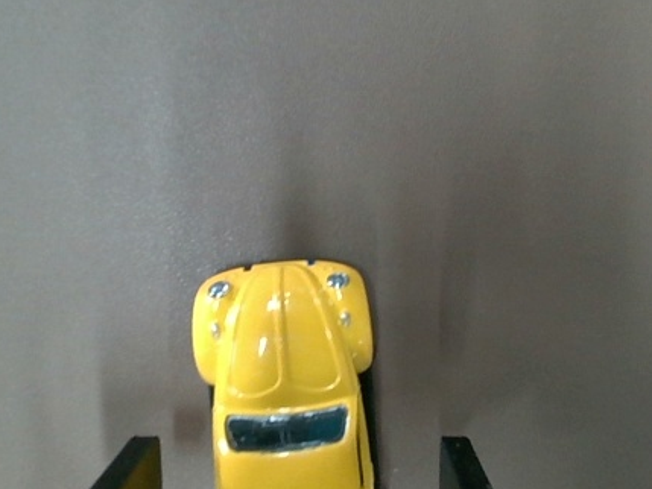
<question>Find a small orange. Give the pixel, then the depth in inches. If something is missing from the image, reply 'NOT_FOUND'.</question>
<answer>NOT_FOUND</answer>
<question>Give a pixel on the yellow beetle car, and its distance along the optical axis in inches. If something is missing from the image, reply 'NOT_FOUND'.</question>
<answer><289, 448>, 5.4 in</answer>
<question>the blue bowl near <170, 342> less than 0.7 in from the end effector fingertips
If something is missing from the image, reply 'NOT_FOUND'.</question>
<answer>NOT_FOUND</answer>
